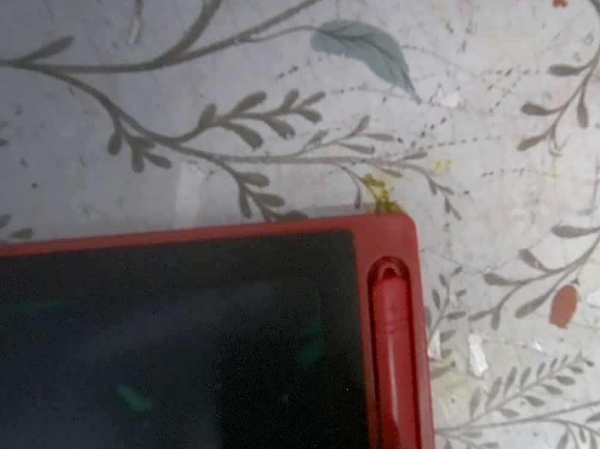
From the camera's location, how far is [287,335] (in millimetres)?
94

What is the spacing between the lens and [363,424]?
0.09 m

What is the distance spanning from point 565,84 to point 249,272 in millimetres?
86

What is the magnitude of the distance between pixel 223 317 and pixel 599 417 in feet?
0.33

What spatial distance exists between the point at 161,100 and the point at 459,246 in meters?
0.07

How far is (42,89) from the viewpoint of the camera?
0.321 feet

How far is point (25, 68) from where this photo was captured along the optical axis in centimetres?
9.8

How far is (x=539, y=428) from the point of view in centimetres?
9.6

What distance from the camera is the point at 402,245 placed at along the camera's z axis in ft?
0.30

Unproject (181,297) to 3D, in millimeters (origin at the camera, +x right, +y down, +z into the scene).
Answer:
(-25, 15, 95)

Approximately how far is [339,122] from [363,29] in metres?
0.02

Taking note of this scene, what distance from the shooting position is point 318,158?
0.313 ft

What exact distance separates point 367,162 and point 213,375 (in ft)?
0.19

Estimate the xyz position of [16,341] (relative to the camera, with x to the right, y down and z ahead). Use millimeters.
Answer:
(-58, 23, 98)

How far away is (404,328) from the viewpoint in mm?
92

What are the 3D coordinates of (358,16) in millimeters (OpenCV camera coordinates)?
(14, -44, 93)

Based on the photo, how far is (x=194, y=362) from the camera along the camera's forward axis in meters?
0.10

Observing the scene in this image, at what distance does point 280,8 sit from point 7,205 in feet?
0.23
